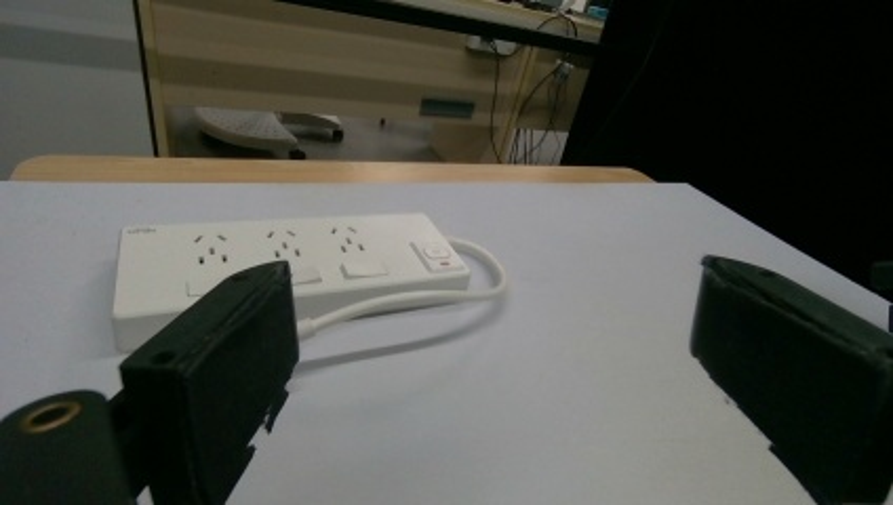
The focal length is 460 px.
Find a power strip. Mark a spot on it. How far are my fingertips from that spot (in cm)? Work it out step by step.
Where the fingertips would meet: pixel (486, 283), depth: about 11.4 cm
Power strip: pixel (361, 257), depth: about 31.4 cm
Ahead = object depth - fingertip depth = 31.4 - 11.4 = 20.0 cm
Right of the fingertips: about -6.9 cm
Down from the fingertips: about -0.4 cm
Distance = sqrt(ahead^2 + right^2 + down^2) = sqrt(20.0^2 + (-6.9)^2 + (-0.4)^2) = 21.2 cm
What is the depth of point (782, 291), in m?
0.076
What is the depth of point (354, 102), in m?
1.533
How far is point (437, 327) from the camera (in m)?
0.311
